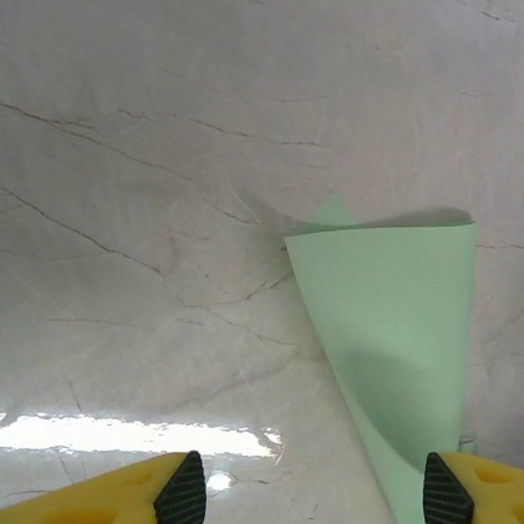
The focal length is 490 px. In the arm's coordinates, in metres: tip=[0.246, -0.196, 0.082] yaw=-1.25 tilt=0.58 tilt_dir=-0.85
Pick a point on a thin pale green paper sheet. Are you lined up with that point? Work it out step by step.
Thin pale green paper sheet: at (386, 290)
Going straight down, the gripper lands at: (199, 366)
Gap right in the picture ≈ 0.067 m
Gap up in the picture ≈ 0.017 m
Picture right, in the arm's axes = (cos(yaw), sin(yaw)) = (cos(-1.25), sin(-1.25)) = (0.315, -0.949)
Picture up, in the arm's axes = (-sin(yaw), cos(yaw)) = (0.949, 0.315)
Move = gap right * picture right + gap up * picture up = 0.067 * (0.315, -0.949) + 0.017 * (0.949, 0.315) = (0.037, -0.058) m
New position = tip + move = (0.246, -0.196) + (0.037, -0.058) = (0.283, -0.254) m
Length of the move = sqrt(0.037^2 + (-0.058)^2) = 0.069 m
Lined up (within 0.02 m)? 0.069 >= 0.02, so no
